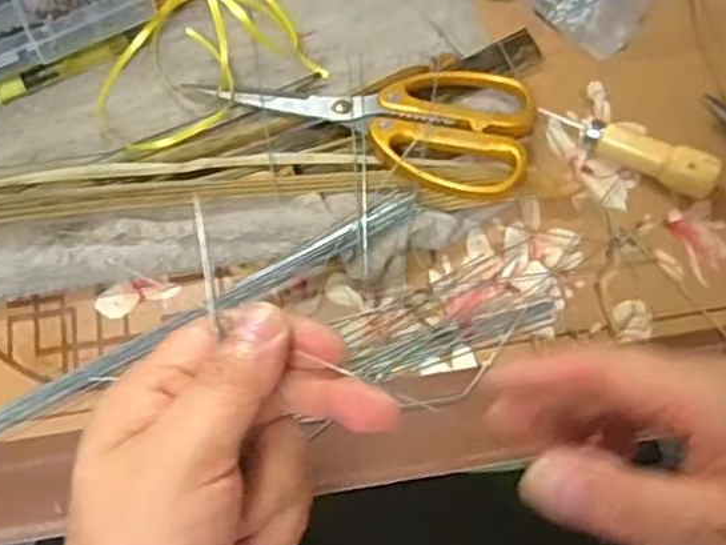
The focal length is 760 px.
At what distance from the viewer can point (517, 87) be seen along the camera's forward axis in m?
0.415

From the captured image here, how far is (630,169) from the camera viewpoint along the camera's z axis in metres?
0.415

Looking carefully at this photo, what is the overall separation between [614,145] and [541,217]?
55 millimetres

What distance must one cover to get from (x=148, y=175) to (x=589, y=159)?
9.11 inches

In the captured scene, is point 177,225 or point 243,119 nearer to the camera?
point 177,225

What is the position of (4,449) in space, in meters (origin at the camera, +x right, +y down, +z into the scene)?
(-0.165, 0.082, 0.337)

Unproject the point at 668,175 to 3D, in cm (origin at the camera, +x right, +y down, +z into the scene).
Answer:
(15.4, -4.9, 40.4)

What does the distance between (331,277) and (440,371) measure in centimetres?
7.1

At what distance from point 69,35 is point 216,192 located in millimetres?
123

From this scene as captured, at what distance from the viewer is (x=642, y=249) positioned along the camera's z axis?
40.1 centimetres

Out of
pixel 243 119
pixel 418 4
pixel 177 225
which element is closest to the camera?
pixel 177 225

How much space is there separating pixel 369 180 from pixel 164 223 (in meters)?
0.104

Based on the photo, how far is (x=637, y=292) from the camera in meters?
0.391

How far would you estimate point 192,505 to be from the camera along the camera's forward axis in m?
0.203

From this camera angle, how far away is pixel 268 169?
386 mm

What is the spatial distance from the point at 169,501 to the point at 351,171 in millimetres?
227

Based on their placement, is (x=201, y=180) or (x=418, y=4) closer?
(x=201, y=180)

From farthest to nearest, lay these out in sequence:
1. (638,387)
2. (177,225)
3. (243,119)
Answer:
1. (243,119)
2. (177,225)
3. (638,387)

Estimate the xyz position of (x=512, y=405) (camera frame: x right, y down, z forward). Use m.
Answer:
(0.056, 0.050, 0.291)

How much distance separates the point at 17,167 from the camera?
398mm

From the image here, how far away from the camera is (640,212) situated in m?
0.409

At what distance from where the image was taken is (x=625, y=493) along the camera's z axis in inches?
9.44

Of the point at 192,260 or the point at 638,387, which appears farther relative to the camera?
the point at 192,260
